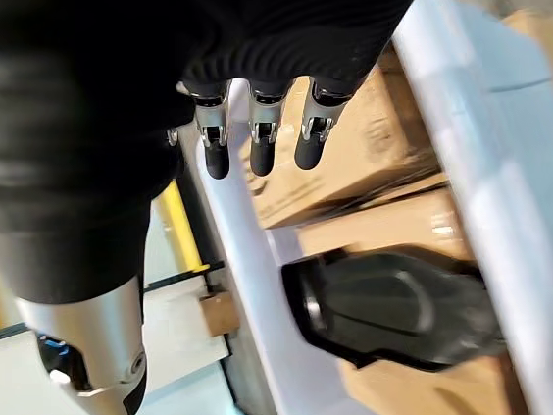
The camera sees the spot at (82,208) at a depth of 5.0 centimeters.
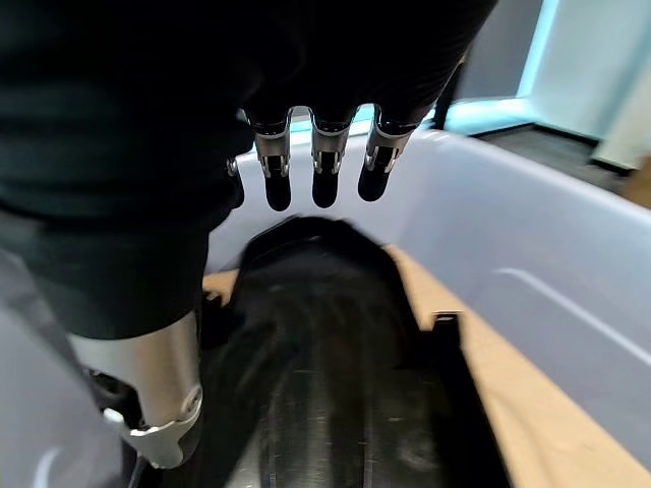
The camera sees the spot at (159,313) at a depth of 6.1 centimeters.
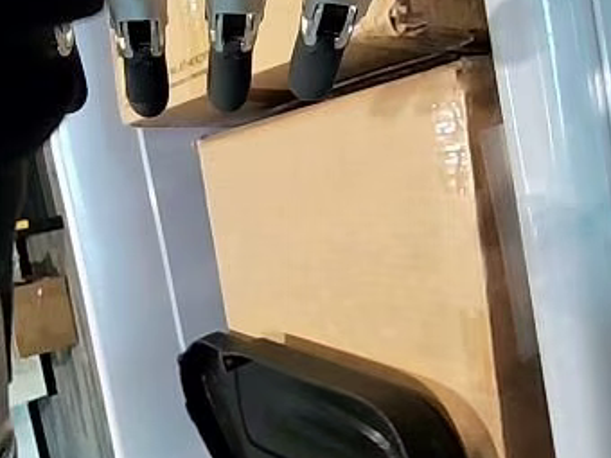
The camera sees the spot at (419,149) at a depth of 28.9 centimeters.
